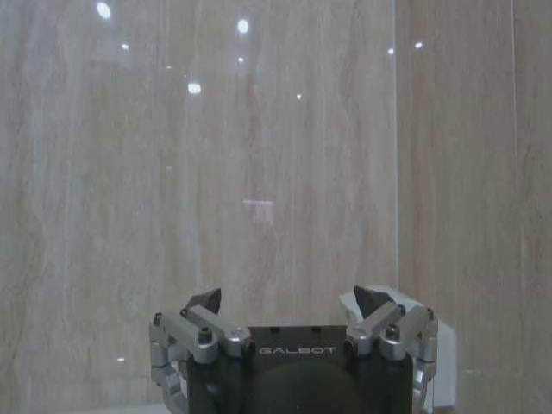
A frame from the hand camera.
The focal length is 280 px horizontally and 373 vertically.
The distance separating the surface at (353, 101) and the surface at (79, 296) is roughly 602 millimetres.
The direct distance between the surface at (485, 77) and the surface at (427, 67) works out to 135 millimetres.
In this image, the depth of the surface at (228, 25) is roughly 582 millimetres.
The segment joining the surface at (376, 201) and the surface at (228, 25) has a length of 415 millimetres.
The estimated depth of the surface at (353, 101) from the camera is 603 millimetres.
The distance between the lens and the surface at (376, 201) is 581 millimetres.
